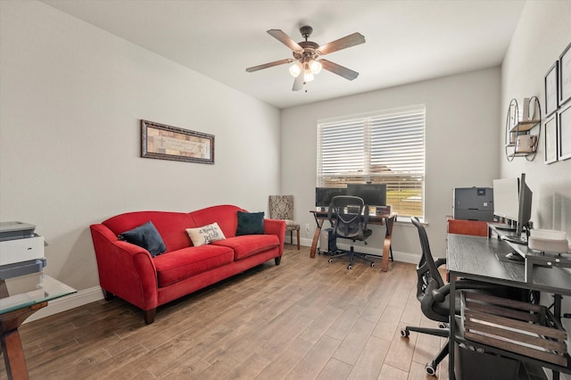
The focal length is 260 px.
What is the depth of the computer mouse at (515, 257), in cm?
153.9
